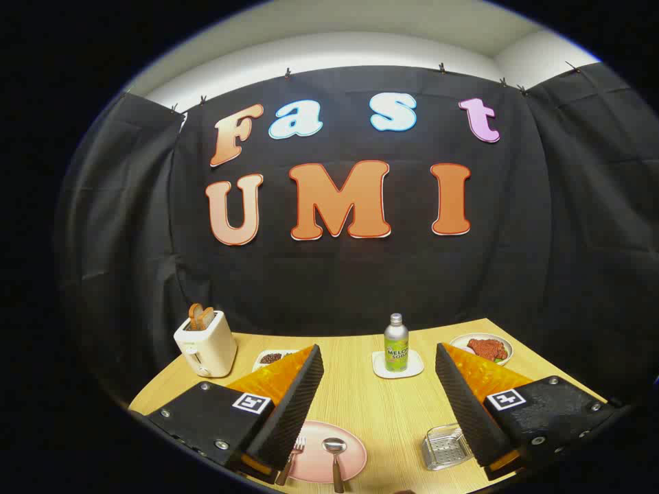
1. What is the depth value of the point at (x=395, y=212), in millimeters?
733 millimeters
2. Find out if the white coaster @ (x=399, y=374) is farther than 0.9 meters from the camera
No
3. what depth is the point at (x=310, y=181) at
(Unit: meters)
0.754 meters
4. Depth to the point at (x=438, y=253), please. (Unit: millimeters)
735 millimeters
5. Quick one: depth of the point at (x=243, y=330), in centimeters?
94.5 centimeters
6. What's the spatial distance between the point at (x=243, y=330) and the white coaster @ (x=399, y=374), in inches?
29.9 inches
